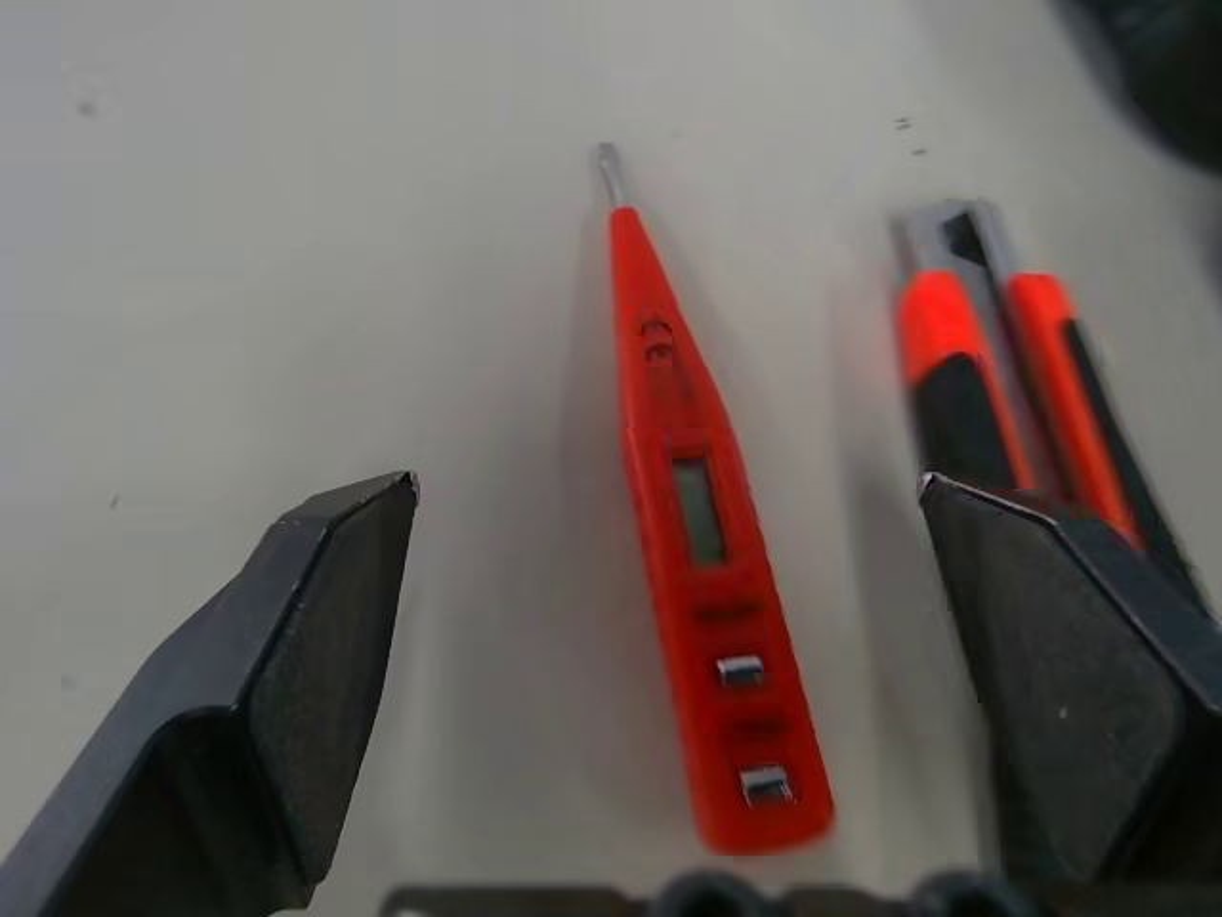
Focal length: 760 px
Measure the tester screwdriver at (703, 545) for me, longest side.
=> 3.8 in
